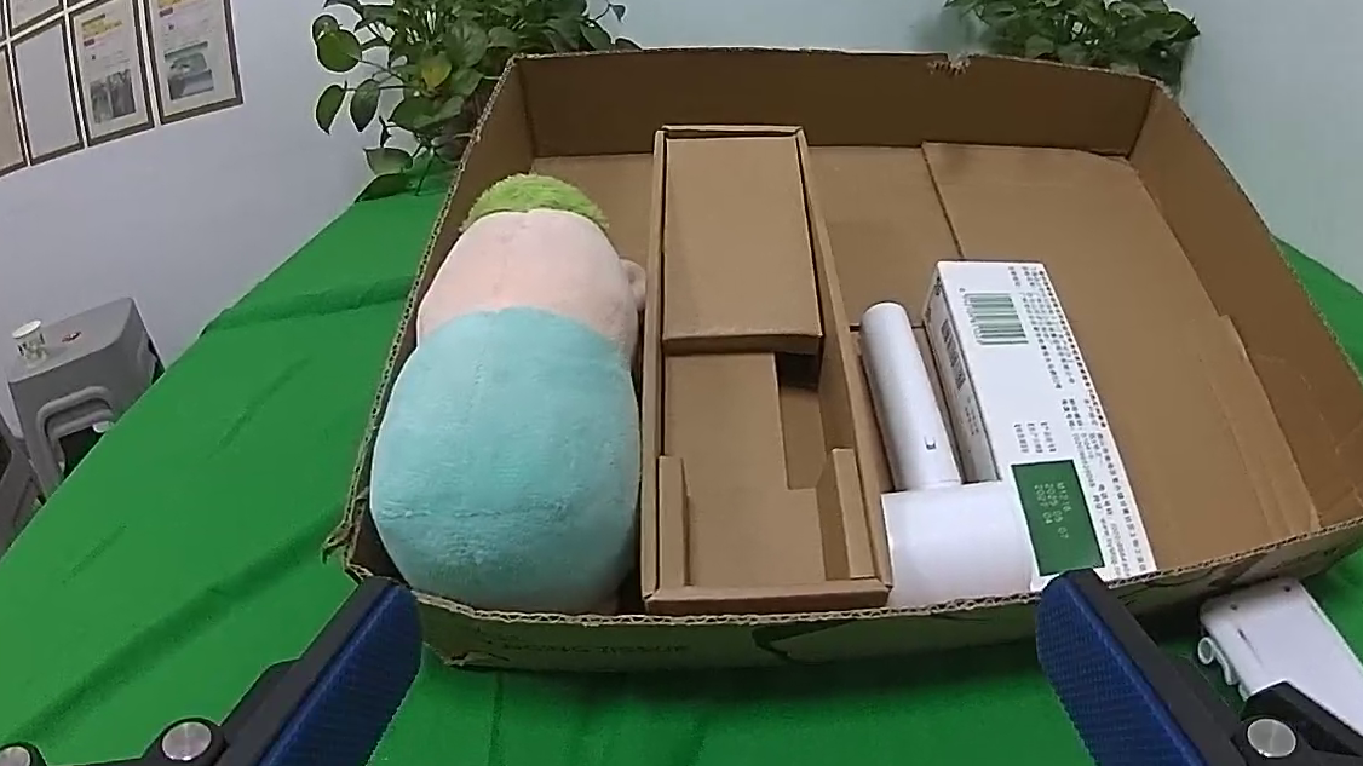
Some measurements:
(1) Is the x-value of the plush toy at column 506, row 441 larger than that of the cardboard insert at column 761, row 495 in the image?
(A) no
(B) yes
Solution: (A)
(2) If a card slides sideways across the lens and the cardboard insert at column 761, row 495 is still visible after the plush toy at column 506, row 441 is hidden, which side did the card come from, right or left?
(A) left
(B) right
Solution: (A)
